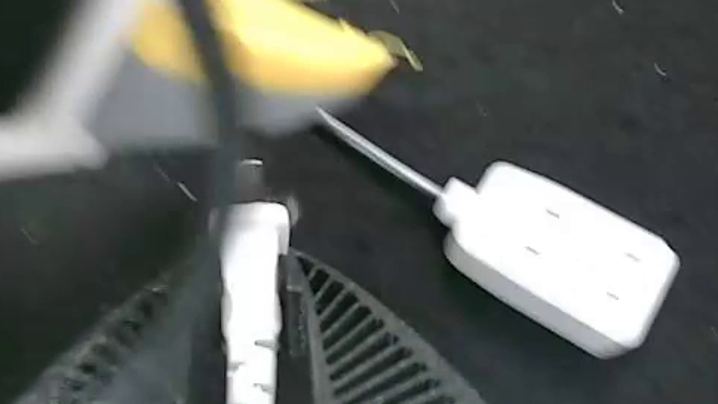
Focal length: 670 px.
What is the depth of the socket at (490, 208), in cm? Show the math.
Real span ≈ 3.1 cm
Endpoints: (458, 269), (513, 165)
Apparent span = sqrt((513 - 458)^2 + (269 - 165)^2) = 118 px
Distance from the camera = focal length * real span / apparent span = 670 * 3.1 / 118 = 17.6 cm
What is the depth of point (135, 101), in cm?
10.0
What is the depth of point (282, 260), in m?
0.128
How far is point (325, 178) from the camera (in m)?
0.195
